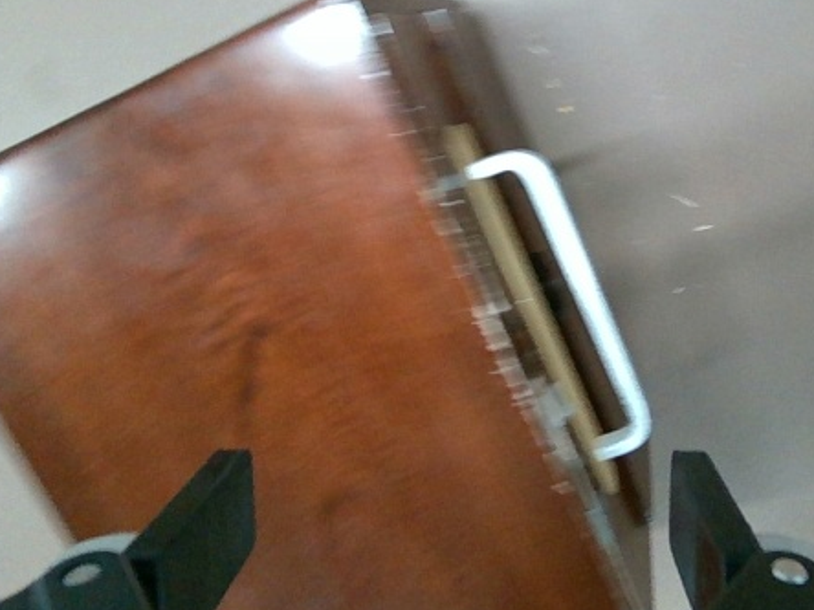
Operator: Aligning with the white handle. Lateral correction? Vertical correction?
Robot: right 2.0cm; up 6.3cm
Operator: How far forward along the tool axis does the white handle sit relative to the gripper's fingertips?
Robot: roughly 17.3cm
